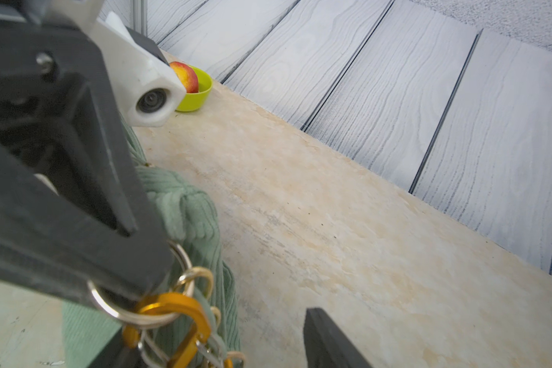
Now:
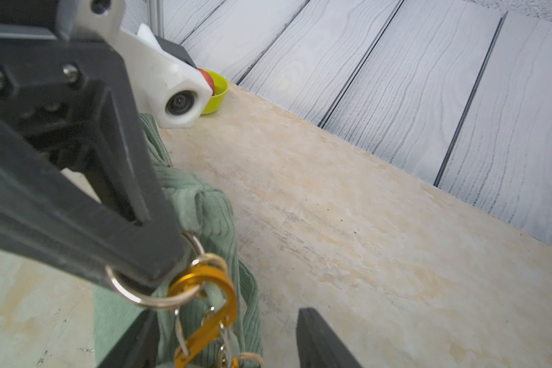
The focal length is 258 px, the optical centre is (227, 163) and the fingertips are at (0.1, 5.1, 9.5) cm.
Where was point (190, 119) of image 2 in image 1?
[161, 117]
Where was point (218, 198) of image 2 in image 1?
[201, 201]
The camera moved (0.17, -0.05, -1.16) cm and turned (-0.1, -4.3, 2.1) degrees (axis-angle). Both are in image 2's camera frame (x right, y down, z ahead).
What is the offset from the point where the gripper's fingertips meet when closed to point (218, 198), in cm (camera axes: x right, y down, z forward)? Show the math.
Same point in image 1: (201, 201)
Lens distortion: small
With the camera's turn undone = (201, 201) rotated by (0.1, 4.3, -2.1) degrees = (222, 201)
Disparity in x = 222 - 218 = 4 px, too small to triangulate
Depth by eye ≈ 9.9 cm
Right of the camera ≈ -0.3 cm
Down from the camera ≈ 1.2 cm
Offset = (right, down, depth) - fingertips = (-0.3, 1.2, 9.9) - (0.1, 5.1, 9.5) = (-0.4, -3.9, 0.4) cm
Between the fingers? no
